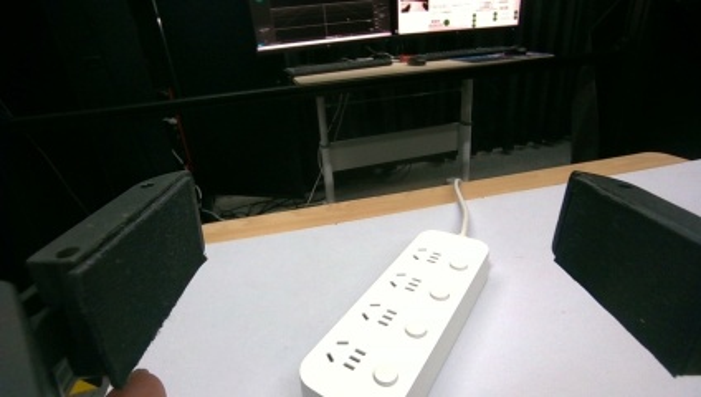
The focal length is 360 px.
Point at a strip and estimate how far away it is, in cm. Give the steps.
Location: (405, 320)
Edges: (366, 292), (442, 363)
Size in pixels = sqrt((442 - 366)^2 + (363 - 292)^2) = 104 px
Actual size ≈ 7.5 cm
Depth = focal length * actual size / size in pixels = 360 * 7.5 / 104 = 26.0 cm
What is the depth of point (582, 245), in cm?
8.7
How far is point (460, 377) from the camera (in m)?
0.245
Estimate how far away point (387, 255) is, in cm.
38.4
